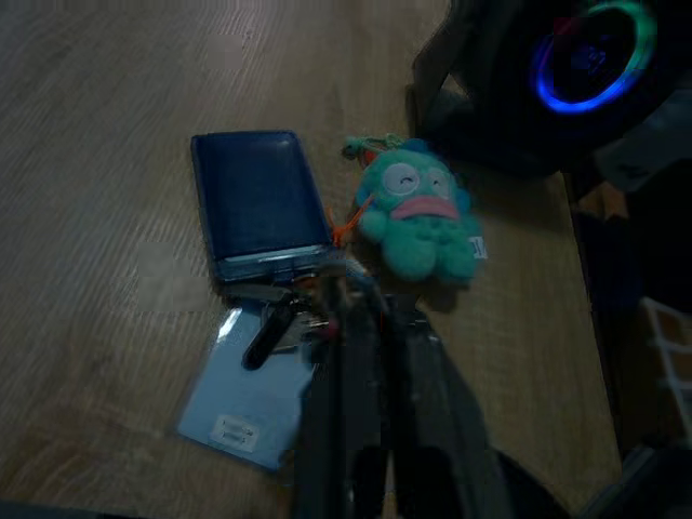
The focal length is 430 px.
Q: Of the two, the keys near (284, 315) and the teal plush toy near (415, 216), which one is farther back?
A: teal plush toy
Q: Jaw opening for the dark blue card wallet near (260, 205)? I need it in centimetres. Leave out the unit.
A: 7.0
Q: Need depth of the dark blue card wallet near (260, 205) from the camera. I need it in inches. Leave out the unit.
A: 9.8
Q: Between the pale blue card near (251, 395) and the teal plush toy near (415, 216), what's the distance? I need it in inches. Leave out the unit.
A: 5.4
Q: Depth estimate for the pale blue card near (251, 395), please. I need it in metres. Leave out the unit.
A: 0.212
